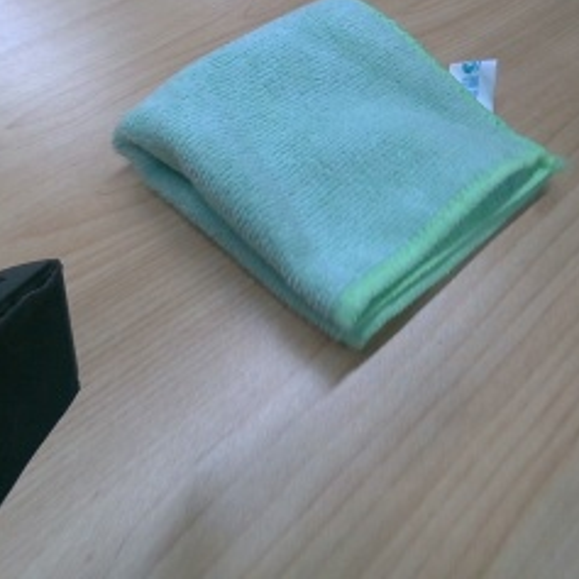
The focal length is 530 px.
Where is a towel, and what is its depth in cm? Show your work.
Location: (316, 145)
Edge pixels: (214, 53), (457, 262)
Size in the image = √((457 − 214)² + (262 − 53)²) = 321 px
Physical size ≈ 11.7 cm
Depth = focal length × physical size ÷ size in the image = 530 × 11.7 ÷ 321 = 19.3 cm
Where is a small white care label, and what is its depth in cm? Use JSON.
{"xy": [475, 72], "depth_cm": 22.4}
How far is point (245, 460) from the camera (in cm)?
15.3
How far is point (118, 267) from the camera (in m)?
0.18
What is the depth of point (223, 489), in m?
0.15
